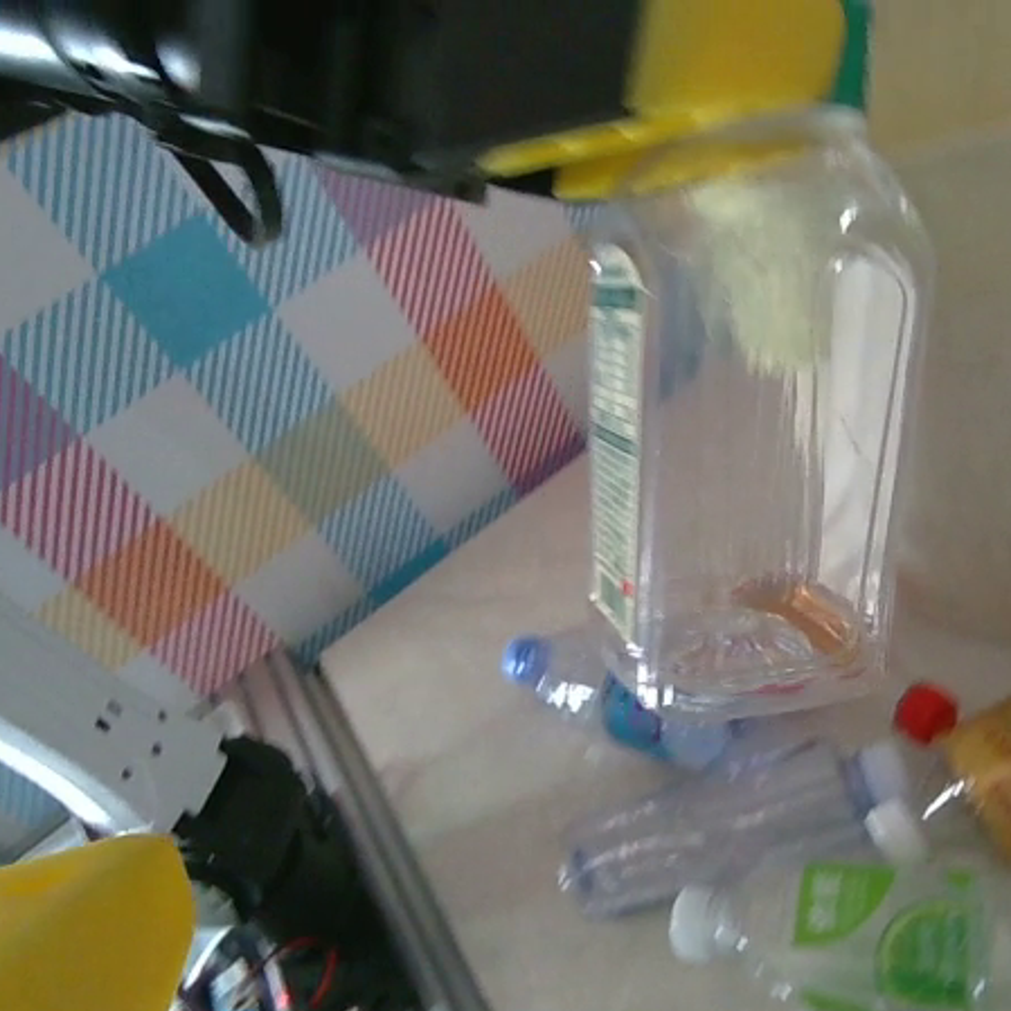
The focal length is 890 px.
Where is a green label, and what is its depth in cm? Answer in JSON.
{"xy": [615, 316], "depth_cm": 16.2}
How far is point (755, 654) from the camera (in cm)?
18.2
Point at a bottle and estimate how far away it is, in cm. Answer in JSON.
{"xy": [852, 940], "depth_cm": 36.6}
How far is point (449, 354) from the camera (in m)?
0.80
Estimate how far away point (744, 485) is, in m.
0.17
